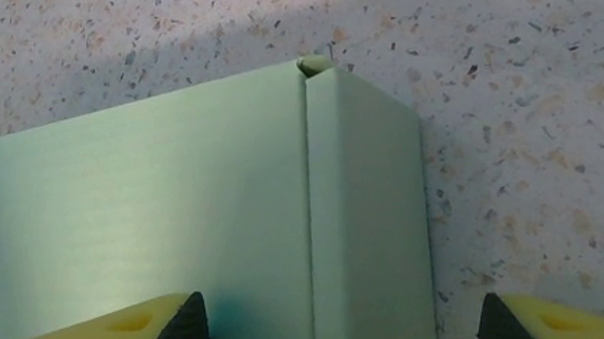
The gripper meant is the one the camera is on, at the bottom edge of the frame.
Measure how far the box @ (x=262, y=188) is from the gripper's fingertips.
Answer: My estimate: 26 millimeters.
